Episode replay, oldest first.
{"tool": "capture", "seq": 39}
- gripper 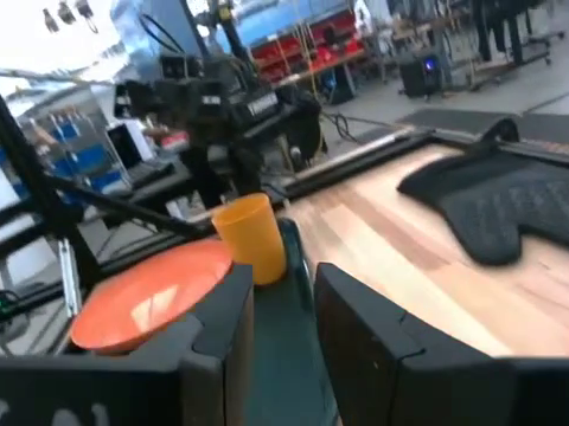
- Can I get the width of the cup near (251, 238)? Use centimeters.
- 6.7 cm
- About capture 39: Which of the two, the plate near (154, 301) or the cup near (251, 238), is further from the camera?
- the plate
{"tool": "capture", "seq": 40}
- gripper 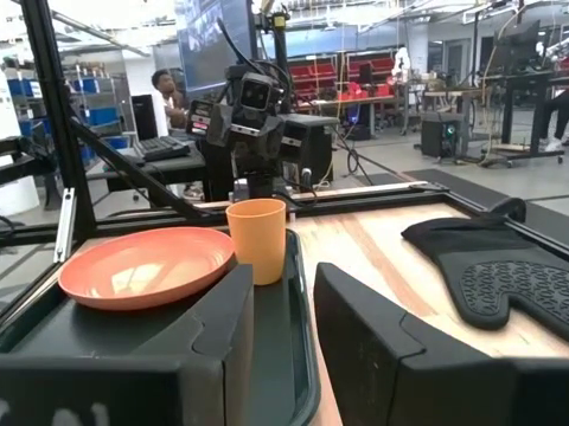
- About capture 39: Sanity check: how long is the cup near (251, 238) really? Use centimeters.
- 12.1 cm
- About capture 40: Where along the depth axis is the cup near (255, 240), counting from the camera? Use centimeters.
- 48.8 cm
